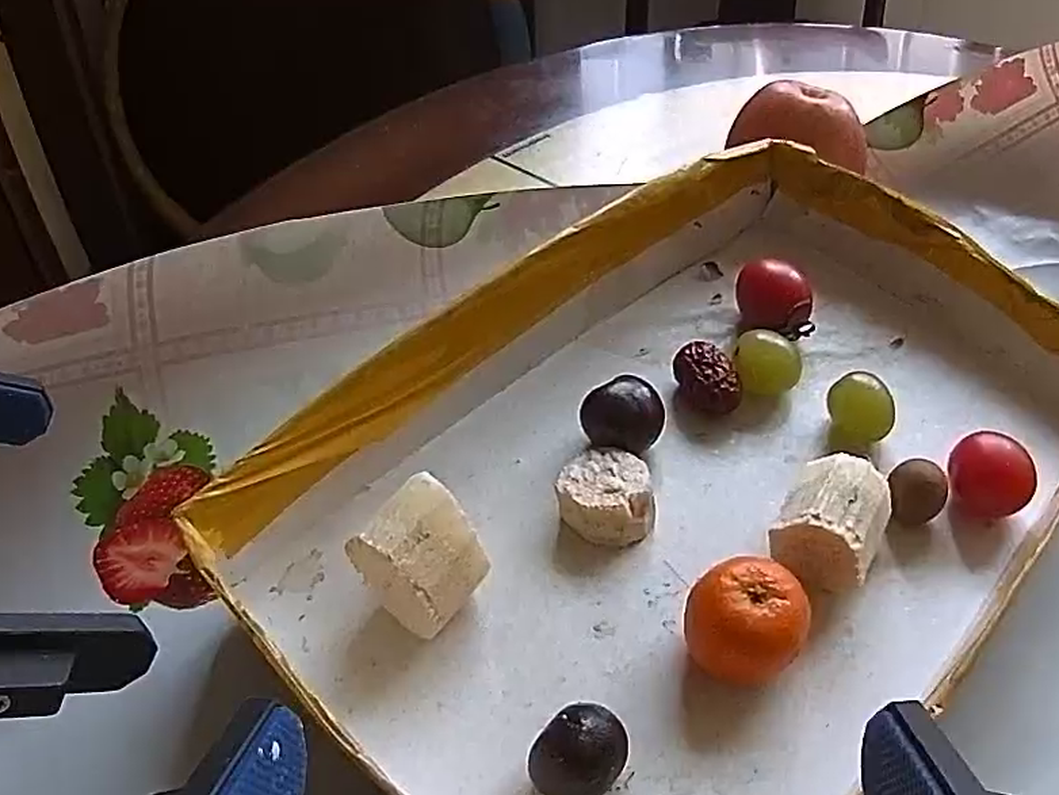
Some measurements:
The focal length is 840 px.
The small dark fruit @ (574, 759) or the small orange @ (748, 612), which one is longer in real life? The small orange.
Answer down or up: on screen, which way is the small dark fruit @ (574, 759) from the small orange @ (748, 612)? Down.
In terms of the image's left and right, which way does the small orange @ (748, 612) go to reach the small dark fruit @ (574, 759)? Left.
